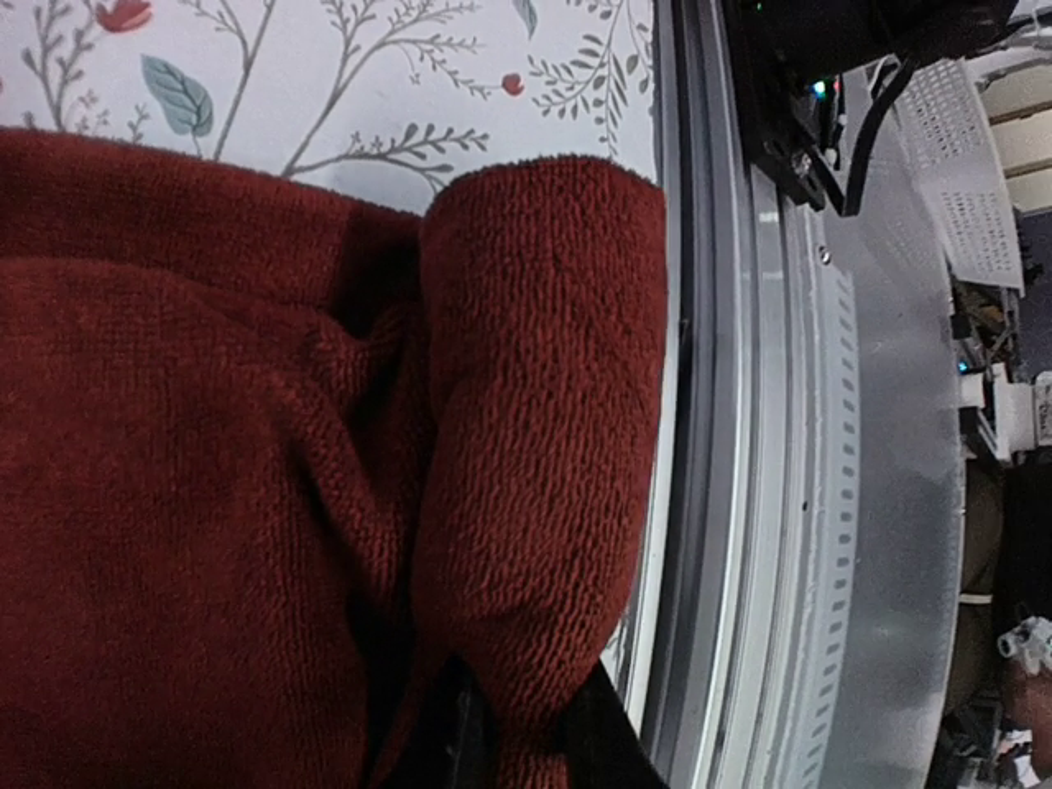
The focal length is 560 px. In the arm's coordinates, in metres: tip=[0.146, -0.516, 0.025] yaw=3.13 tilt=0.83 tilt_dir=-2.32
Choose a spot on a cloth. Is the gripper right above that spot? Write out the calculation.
Cloth: at (326, 439)
Where the gripper would land: (458, 638)
Offset right in the picture: about -0.034 m
Offset up in the picture: about 0.043 m
Picture right, in the arm's axes = (cos(yaw), sin(yaw)) = (cos(3.13), sin(3.13)) = (-1.000, 0.012)
Picture up, in the arm's axes = (-sin(yaw), cos(yaw)) = (-0.012, -1.000)
Move = offset right * picture right + offset up * picture up = -0.034 * (-1.000, 0.012) + 0.043 * (-0.012, -1.000) = (0.033, -0.043) m
New position = tip + move = (0.146, -0.516) + (0.033, -0.043) = (0.179, -0.559) m
Length of the move = sqrt(0.033^2 + (-0.043)^2) = 0.054 m
Lined up (within 0.02 m)? 0.054 >= 0.02, so no
